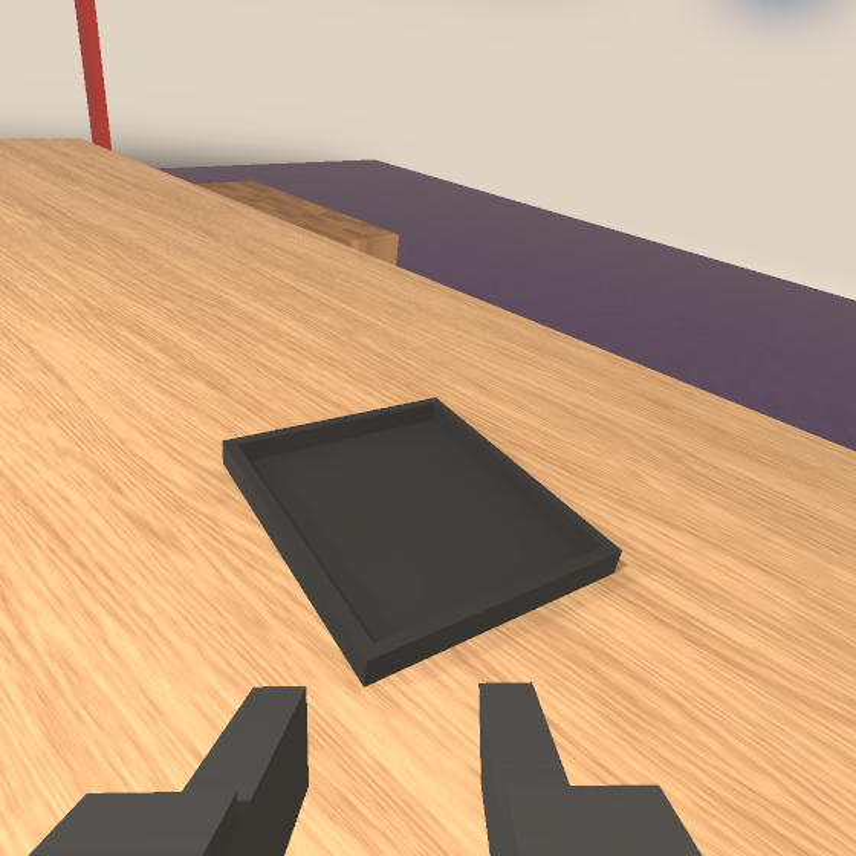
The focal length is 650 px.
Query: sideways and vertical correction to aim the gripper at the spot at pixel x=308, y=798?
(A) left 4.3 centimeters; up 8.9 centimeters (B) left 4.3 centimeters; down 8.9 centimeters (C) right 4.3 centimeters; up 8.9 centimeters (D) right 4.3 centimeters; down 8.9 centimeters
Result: (B) left 4.3 centimeters; down 8.9 centimeters
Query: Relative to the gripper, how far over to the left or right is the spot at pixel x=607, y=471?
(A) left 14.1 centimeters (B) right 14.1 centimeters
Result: (B) right 14.1 centimeters
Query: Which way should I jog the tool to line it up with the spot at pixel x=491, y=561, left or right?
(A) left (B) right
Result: (B) right
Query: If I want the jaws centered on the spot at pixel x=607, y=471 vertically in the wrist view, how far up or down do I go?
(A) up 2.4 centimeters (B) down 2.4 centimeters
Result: (A) up 2.4 centimeters
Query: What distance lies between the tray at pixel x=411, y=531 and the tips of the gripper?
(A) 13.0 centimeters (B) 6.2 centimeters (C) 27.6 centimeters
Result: (C) 27.6 centimeters
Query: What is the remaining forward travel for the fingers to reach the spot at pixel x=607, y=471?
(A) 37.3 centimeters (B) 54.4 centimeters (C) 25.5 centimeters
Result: (A) 37.3 centimeters
